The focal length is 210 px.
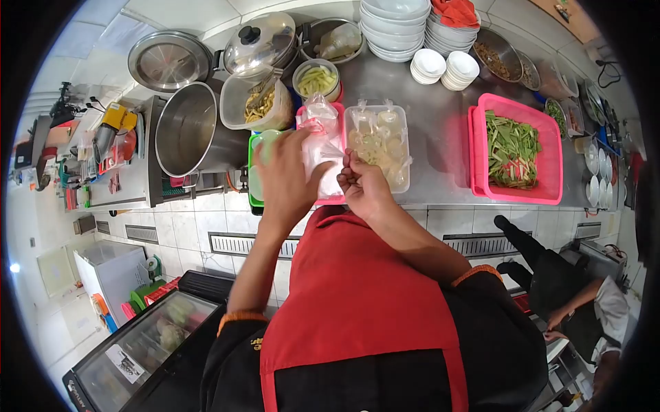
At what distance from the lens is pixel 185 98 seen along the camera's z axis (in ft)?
2.43

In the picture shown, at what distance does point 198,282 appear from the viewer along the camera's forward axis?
1.71 metres

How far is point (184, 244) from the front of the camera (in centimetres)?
194.2

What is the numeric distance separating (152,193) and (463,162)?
1.36 metres

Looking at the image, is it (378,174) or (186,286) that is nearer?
(378,174)

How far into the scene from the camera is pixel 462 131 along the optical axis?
536 millimetres

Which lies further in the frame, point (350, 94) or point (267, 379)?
point (350, 94)

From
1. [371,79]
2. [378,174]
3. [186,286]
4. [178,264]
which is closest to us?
[378,174]

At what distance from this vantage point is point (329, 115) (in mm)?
473

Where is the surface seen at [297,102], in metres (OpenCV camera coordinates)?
(-0.101, -0.336, 0.564)

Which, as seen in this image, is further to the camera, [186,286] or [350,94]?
[186,286]

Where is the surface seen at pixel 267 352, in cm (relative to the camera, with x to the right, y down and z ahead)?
(-7.2, 15.6, 19.3)

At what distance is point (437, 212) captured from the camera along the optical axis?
1.44 metres

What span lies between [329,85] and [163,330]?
6.559 ft

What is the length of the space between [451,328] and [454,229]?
1.52m

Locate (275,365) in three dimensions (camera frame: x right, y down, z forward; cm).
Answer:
(-5.7, 15.6, 17.2)

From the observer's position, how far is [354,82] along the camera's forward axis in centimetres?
56.6

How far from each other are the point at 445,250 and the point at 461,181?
1.189 feet

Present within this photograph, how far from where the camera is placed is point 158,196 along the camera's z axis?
83.8 cm

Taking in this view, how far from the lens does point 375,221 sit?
0.32 m

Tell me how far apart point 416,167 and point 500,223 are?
1.42 meters

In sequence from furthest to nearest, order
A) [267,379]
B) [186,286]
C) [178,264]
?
[178,264] → [186,286] → [267,379]

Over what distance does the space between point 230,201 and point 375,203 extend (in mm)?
1685
